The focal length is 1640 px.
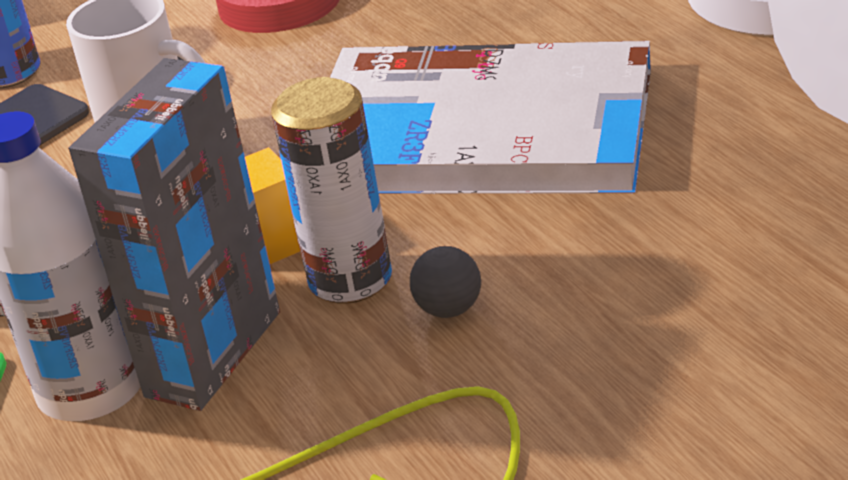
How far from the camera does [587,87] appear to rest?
1.125 metres

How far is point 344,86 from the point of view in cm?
95.0

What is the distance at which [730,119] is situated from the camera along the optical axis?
111.5cm

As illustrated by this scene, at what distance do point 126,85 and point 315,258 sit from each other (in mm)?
213

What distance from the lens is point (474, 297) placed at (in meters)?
0.966

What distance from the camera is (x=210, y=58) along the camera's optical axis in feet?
4.186

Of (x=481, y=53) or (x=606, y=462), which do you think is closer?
(x=606, y=462)

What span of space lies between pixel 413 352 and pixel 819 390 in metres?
0.231

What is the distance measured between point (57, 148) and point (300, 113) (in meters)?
0.329

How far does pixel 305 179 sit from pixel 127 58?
0.212 meters

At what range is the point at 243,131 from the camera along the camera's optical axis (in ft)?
3.879

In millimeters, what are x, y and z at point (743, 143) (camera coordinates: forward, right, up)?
(1090, 212, 64)

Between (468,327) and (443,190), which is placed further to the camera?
(443,190)

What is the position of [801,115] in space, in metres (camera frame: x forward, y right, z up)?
(1.108, 0.254, 0.084)

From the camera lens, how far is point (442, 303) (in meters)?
0.957

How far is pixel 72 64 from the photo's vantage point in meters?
1.297

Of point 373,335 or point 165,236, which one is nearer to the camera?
point 165,236
